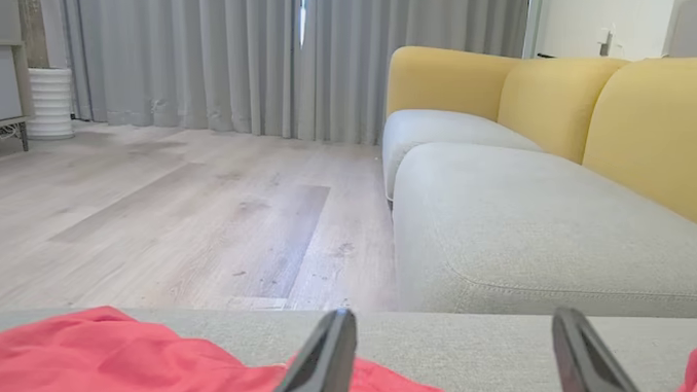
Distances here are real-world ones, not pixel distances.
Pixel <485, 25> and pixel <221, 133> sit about 6 ft from each other.
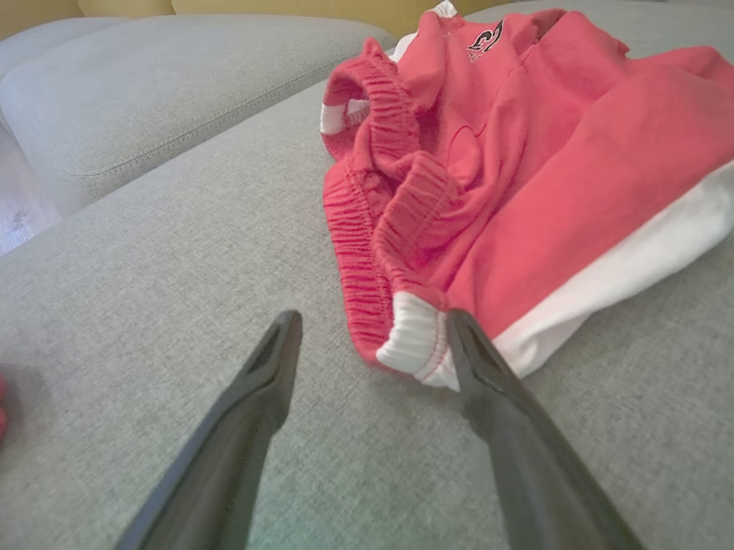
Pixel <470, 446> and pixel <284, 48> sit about 2 ft from each other.
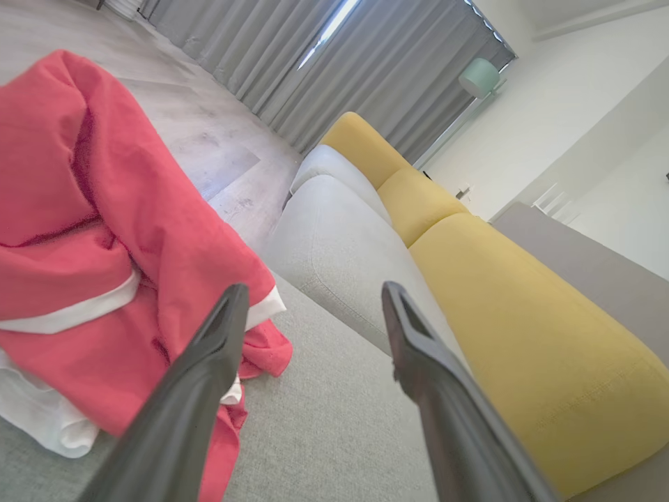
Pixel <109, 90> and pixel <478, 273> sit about 4 ft from each other.
